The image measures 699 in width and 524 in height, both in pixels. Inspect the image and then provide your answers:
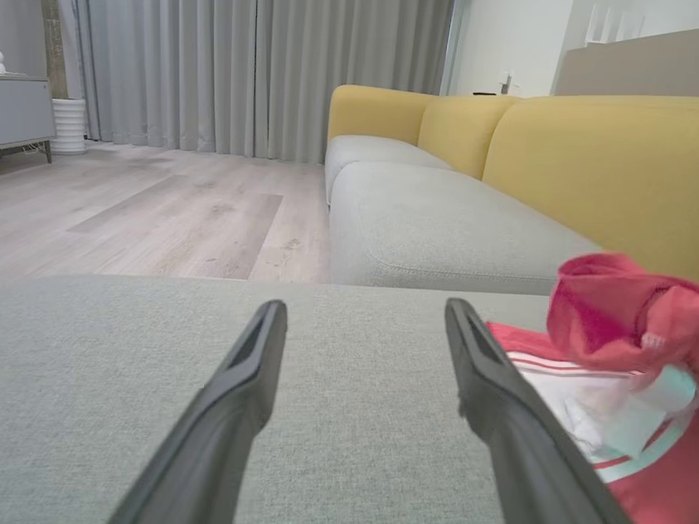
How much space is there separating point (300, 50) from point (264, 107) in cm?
52.5

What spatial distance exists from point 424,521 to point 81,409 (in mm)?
211

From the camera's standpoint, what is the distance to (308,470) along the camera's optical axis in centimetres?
21.5

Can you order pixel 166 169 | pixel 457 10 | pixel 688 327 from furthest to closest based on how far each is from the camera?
pixel 457 10, pixel 166 169, pixel 688 327

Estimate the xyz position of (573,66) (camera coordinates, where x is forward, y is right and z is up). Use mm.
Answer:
(1611, 898, 786)

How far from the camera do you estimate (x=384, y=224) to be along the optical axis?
2.634 feet

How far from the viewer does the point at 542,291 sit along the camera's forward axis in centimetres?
65.8

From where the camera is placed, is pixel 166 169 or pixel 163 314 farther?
pixel 166 169

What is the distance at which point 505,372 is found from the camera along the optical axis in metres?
0.076

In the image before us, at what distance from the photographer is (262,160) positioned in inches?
135.04

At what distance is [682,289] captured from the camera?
191 millimetres

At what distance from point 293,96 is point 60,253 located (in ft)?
8.233

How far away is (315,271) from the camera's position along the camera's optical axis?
1396 mm

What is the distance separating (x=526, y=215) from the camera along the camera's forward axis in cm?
96.7

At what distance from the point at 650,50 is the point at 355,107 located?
1762 mm

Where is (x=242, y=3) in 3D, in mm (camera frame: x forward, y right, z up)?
(3142, -809, 1958)

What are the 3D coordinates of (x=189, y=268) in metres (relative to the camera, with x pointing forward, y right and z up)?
(1.313, -0.511, -0.020)

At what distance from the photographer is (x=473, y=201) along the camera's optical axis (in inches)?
39.80

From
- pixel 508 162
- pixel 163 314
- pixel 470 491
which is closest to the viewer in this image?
pixel 470 491

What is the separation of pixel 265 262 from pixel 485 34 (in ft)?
6.932

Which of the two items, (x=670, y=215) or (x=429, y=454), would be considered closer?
(x=429, y=454)

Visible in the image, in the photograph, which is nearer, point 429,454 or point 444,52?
point 429,454

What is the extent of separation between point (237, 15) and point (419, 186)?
2.857 m
